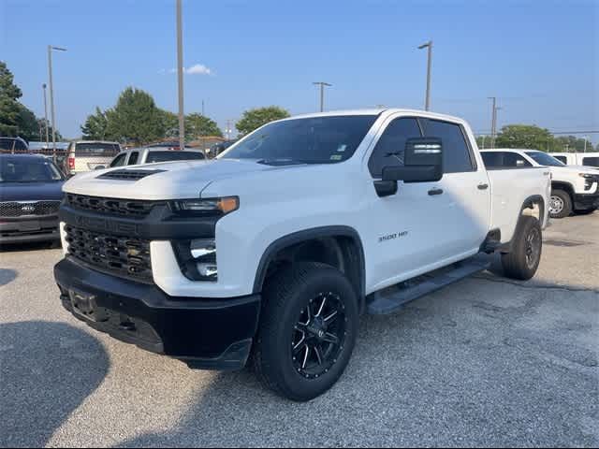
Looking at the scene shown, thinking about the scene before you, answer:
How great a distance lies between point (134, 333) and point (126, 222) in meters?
0.64

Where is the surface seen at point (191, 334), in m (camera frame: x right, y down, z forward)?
(-0.57, 0.58, 2.49)

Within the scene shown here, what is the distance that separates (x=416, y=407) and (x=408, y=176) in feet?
4.98

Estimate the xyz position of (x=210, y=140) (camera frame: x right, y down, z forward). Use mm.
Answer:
(-8213, -7697, 43500)

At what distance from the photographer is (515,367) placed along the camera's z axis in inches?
136

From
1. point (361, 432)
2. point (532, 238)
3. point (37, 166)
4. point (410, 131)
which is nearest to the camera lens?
point (361, 432)

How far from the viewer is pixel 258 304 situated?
103 inches

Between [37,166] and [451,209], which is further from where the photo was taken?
[37,166]

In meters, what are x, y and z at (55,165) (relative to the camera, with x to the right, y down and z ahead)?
(-4.56, -1.11, 8.85)

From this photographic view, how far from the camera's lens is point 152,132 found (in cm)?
6806

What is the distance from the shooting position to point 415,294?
3.84 meters

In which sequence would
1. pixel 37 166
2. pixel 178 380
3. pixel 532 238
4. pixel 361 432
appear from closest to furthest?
pixel 361 432
pixel 178 380
pixel 532 238
pixel 37 166

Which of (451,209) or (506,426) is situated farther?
(451,209)

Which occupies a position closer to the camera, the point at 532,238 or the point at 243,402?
the point at 243,402

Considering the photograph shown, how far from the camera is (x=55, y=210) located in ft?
23.9

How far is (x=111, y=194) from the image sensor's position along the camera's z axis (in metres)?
2.75

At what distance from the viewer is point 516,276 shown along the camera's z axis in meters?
5.78

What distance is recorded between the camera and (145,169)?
311 cm

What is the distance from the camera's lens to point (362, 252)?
3.31 meters

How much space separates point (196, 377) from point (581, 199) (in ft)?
40.4

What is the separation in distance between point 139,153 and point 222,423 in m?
7.89

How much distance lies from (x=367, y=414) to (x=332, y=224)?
118 centimetres

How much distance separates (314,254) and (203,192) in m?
1.18
